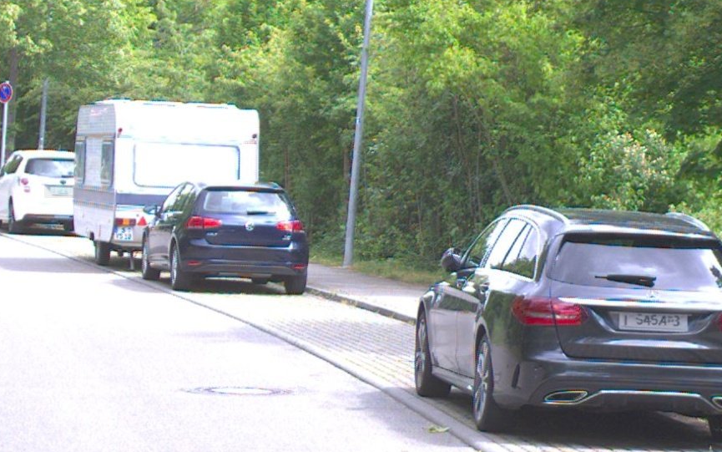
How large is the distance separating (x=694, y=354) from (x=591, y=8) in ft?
46.2

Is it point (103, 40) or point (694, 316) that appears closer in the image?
point (694, 316)

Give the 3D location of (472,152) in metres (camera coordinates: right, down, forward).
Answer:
(1.68, -1.11, 43.33)

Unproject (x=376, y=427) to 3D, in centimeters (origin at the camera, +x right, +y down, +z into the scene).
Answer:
(10, 133, 1895)

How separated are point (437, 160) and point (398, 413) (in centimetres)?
2458

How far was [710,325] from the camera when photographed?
57.4 feet

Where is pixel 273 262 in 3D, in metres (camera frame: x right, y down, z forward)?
(-1.13, 0.47, 36.65)

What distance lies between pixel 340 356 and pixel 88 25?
3617cm

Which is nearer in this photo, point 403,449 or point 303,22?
point 403,449

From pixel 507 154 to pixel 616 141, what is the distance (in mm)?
5237

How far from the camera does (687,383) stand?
17305 mm

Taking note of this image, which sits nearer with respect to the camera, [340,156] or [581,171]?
[581,171]

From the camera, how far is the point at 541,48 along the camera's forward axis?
36.7m

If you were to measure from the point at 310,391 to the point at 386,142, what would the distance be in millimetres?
22796

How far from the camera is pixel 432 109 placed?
4470cm

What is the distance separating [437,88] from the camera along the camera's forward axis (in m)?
42.9

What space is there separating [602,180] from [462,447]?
18.9 metres

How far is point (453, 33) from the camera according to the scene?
3802 cm

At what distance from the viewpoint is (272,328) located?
29990 millimetres

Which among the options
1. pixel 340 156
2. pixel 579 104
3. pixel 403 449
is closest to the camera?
pixel 403 449

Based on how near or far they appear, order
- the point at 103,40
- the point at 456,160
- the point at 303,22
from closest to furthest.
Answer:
the point at 456,160 < the point at 303,22 < the point at 103,40

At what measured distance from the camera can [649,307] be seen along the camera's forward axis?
17409 mm

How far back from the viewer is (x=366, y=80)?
1908 inches
